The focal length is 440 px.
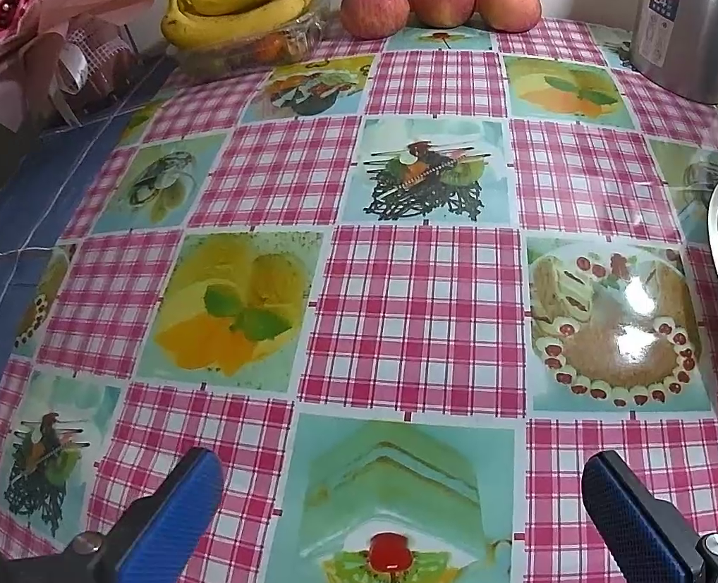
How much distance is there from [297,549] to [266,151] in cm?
30.5

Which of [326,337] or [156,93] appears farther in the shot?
[156,93]

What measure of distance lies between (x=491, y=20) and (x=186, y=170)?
0.371m

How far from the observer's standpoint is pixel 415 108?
35.2 centimetres

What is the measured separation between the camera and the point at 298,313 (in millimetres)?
264

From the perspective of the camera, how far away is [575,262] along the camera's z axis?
24.8cm

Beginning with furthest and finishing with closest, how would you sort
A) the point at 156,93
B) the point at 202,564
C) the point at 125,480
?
the point at 156,93, the point at 125,480, the point at 202,564

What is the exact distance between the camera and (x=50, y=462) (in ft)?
0.774

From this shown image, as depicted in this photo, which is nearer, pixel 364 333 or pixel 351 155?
pixel 364 333

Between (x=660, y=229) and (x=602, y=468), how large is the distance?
0.789 feet

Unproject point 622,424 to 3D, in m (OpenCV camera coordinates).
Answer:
(0.139, 0.069, 0.191)

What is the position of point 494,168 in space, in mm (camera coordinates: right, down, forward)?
(98, -93, 301)

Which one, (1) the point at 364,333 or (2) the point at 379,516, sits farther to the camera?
(1) the point at 364,333

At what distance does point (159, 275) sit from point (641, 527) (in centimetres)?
32.4

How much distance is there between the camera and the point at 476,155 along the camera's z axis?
1.023 feet

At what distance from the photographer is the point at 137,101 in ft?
1.582

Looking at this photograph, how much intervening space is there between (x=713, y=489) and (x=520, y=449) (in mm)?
116

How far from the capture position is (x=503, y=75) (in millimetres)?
363

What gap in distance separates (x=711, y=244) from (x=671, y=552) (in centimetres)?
23.2

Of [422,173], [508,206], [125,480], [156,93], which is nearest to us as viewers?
[125,480]

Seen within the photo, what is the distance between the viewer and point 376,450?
0.687ft

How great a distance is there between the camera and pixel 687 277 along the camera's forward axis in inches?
8.96

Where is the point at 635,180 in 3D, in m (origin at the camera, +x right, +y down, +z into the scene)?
(0.208, -0.090, 0.276)
